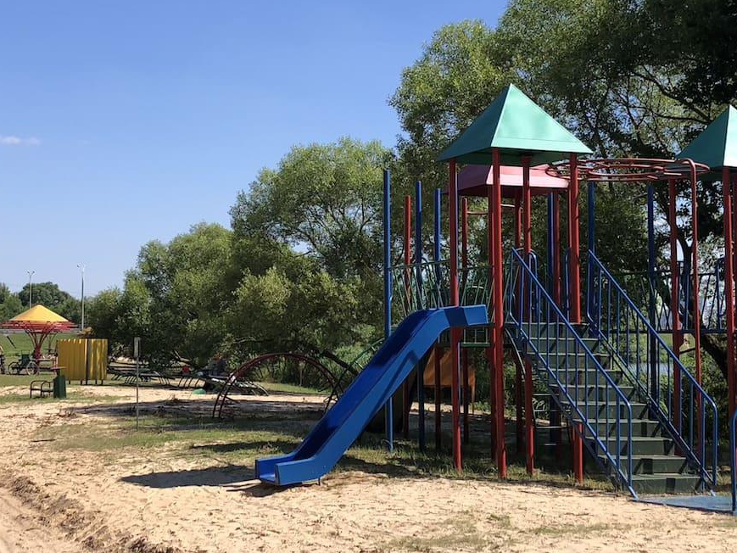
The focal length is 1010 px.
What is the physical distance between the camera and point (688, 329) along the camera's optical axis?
16.4 m

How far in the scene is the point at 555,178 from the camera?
1760 centimetres

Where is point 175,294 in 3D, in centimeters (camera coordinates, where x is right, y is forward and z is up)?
(-1048, 5409, -96)

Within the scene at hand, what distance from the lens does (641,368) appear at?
1669 centimetres

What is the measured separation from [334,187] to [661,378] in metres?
20.2

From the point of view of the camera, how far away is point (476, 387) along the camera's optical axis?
98.1ft

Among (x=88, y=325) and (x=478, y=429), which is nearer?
(x=478, y=429)

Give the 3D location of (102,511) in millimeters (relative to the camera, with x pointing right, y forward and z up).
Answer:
(-3143, 11845, -2754)

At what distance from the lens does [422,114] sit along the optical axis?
28.3 metres

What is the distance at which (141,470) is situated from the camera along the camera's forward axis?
1480cm

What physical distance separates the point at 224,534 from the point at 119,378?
34550mm

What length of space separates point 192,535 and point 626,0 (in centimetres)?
1802

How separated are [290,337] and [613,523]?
25.1 meters

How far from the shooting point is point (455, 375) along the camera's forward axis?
15.0m

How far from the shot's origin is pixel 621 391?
14.2 meters

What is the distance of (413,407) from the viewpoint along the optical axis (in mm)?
26974

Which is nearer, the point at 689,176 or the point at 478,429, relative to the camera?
the point at 689,176

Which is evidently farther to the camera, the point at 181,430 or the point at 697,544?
the point at 181,430

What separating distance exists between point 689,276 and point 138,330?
43.5 metres

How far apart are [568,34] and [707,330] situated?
32.7 ft

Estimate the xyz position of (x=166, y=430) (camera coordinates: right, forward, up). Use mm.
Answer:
(-4084, 20284, -3092)

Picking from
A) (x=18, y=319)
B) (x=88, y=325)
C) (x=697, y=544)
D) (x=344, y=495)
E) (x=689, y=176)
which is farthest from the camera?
(x=88, y=325)

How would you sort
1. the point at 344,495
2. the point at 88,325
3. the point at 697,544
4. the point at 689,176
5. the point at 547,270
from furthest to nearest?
the point at 88,325, the point at 547,270, the point at 689,176, the point at 344,495, the point at 697,544
